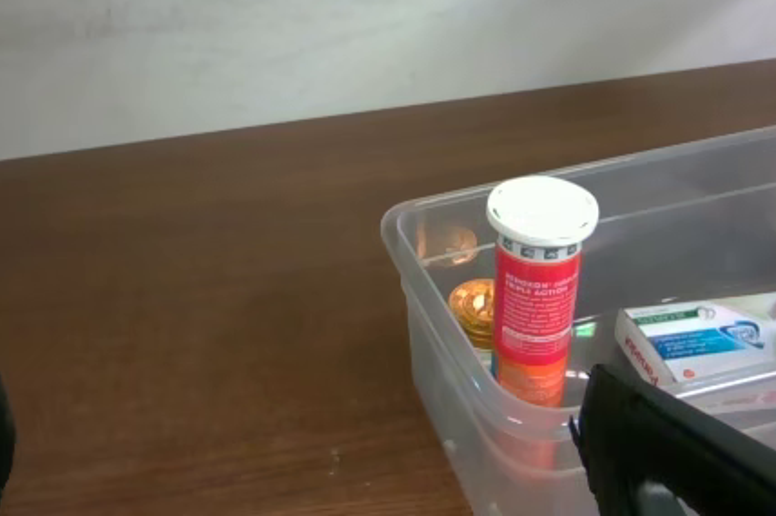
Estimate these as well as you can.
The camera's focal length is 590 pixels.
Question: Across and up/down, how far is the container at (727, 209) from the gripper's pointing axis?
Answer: Move the gripper 23.6 cm to the right and 7.9 cm down.

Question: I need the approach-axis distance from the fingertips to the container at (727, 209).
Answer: About 21.5 cm.

